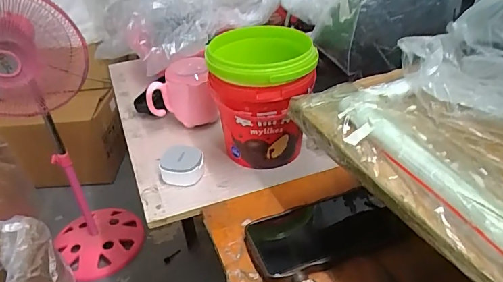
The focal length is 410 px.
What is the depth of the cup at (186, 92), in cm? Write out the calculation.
Opposite edges: (176, 60), (193, 127)
True span ≈ 10.5 cm
Span in the image = sqrt((193 - 176)^2 + (127 - 60)^2) = 69 px
Distance = focal length * true span / span in the image = 410 * 10.5 / 69 = 62.4 cm
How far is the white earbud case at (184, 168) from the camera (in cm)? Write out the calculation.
Opposite edges: (158, 165), (204, 165)
True span ≈ 6.0 cm
Span in the image = 204 - 158 = 46 px
Distance = focal length * true span / span in the image = 410 * 6.0 / 46 = 53.5 cm
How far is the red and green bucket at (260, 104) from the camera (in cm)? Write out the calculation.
Opposite edges: (261, 25), (261, 169)
True span ≈ 19.0 cm
Span in the image = 169 - 25 = 144 px
Distance = focal length * true span / span in the image = 410 * 19.0 / 144 = 54.1 cm
